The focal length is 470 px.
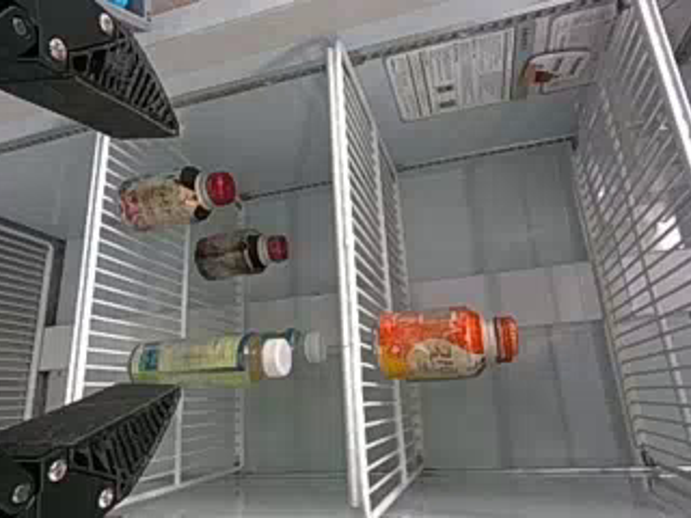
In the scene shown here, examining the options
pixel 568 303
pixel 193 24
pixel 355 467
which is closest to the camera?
pixel 355 467

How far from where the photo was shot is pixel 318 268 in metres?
0.80

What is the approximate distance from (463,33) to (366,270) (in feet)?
0.89

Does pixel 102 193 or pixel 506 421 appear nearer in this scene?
pixel 102 193

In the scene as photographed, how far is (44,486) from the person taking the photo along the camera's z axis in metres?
0.11

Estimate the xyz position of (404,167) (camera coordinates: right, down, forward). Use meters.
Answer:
(0.098, -0.152, 0.775)

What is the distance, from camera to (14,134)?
24.31 inches

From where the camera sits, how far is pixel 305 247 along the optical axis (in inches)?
31.93

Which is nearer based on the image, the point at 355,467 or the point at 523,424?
the point at 355,467

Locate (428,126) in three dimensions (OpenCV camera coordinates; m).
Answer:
(0.117, -0.188, 0.661)

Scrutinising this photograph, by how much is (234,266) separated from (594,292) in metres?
0.51

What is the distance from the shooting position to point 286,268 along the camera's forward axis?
2.667 ft

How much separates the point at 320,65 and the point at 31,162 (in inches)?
18.42

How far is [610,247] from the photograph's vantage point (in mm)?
618

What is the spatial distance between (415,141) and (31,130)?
0.52 meters

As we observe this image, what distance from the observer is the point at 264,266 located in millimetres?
660

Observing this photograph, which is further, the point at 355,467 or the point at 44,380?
the point at 44,380

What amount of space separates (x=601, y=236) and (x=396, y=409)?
377 mm

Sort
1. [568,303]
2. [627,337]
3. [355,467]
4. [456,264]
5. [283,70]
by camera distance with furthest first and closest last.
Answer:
[456,264]
[568,303]
[627,337]
[283,70]
[355,467]

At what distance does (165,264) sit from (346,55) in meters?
0.35

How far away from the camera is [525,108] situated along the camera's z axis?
2.072 ft

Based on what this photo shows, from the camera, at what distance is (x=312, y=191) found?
2.720ft

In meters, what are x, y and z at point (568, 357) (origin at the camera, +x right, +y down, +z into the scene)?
(0.321, 0.141, 0.671)
